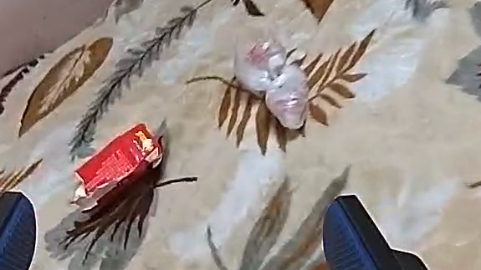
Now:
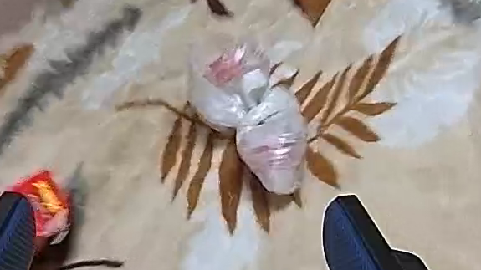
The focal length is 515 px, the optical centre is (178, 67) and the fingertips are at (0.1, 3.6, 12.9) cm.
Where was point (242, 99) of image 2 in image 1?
[269, 73]
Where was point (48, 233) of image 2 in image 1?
[149, 161]
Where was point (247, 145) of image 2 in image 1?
[271, 100]
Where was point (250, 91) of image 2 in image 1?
[273, 68]
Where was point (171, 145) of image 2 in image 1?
[224, 104]
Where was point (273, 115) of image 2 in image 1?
[287, 82]
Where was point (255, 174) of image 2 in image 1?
[277, 118]
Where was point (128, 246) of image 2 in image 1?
[199, 167]
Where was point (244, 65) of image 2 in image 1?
[270, 51]
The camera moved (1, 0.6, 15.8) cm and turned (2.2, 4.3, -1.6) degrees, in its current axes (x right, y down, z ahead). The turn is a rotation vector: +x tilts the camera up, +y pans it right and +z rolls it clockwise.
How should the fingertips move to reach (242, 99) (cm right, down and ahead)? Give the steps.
In image 1: (269, 73)
Lens distortion: too large to triangulate
Depth: about 25.3 cm
Right of the camera = (x - centre x) * depth / focal length = (242 - 178) * 25.3 / 515 = 3.1 cm
Down from the camera = (y - centre y) * depth / focal length = (99 - 67) * 25.3 / 515 = 1.6 cm
Offset = (right, down, depth) - fingertips = (3.1, 1.6, 25.3) - (0.1, 3.6, 12.9) = (3.0, -2.0, 12.4) cm
Between the fingers? no
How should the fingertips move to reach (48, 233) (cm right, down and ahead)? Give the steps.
In image 1: (149, 161)
Lens distortion: too large to triangulate
Depth: about 26.0 cm
Right of the camera: about -7.0 cm
Down from the camera: about 8.9 cm
Offset = (right, down, depth) - fingertips = (-7.0, 8.9, 26.0) - (0.1, 3.6, 12.9) = (-7.1, 5.3, 13.1) cm
Between the fingers? no
